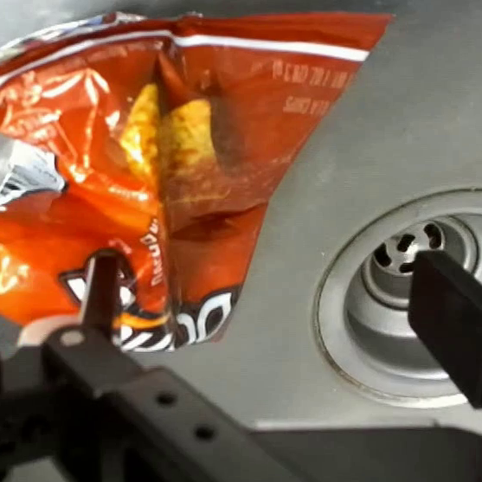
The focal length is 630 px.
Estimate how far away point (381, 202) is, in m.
0.26
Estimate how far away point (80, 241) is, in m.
0.20
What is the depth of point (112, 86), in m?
0.17
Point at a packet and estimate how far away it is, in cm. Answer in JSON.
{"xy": [161, 112], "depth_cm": 17.4}
